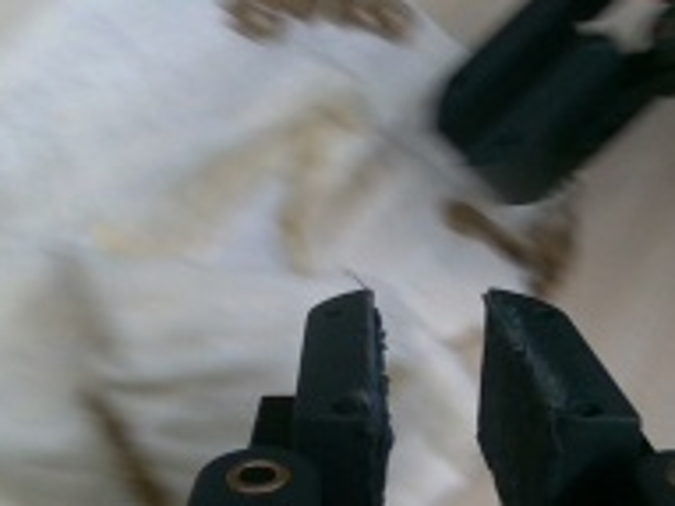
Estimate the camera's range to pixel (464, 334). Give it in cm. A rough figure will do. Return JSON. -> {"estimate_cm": 20}
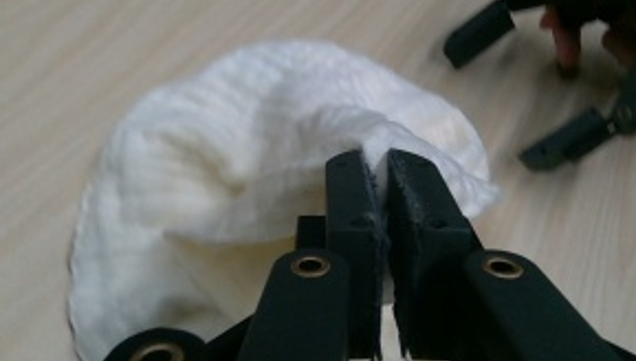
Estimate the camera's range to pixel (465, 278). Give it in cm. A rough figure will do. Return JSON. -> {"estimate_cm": 7}
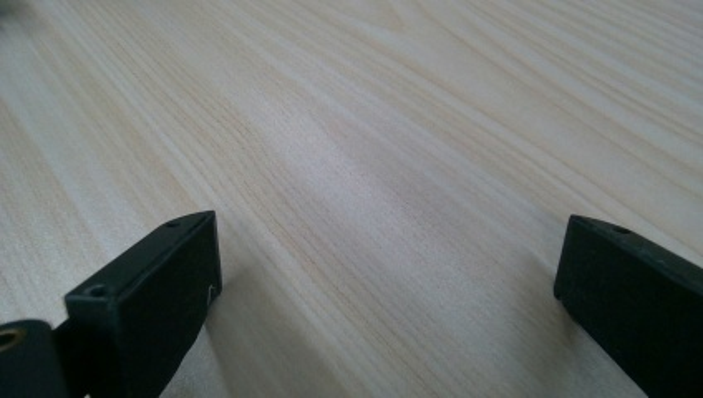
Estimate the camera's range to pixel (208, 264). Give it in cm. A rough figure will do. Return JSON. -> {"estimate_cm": 8}
